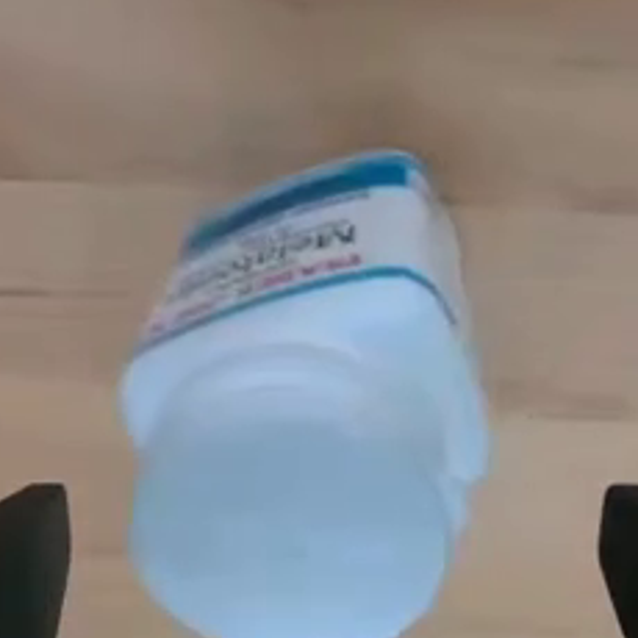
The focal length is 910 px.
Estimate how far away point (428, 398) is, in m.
0.112
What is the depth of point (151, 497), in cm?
10.4
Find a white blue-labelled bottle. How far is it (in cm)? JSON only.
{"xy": [309, 400], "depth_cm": 10.0}
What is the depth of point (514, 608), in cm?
21.9
